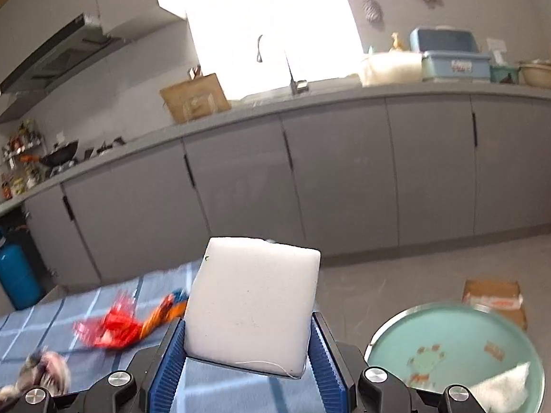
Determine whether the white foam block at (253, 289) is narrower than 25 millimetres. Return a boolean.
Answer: false
